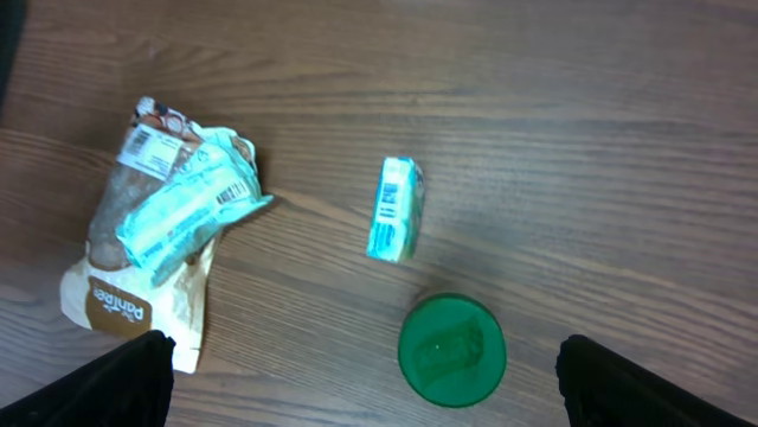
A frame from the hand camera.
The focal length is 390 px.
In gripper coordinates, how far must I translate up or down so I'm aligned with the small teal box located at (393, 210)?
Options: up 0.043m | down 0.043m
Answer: down 0.043m
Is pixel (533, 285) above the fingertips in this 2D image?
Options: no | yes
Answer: yes
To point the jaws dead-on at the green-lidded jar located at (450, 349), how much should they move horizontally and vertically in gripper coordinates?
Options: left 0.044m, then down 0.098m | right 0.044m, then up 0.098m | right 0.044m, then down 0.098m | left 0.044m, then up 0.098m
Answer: right 0.044m, then down 0.098m
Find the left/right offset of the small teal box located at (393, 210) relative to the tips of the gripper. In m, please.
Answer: Right 0.012m.
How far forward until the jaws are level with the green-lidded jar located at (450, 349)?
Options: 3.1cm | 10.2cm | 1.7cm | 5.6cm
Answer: 10.2cm
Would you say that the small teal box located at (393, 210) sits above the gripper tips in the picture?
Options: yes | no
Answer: yes
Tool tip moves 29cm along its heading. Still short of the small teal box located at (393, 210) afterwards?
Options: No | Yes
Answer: No
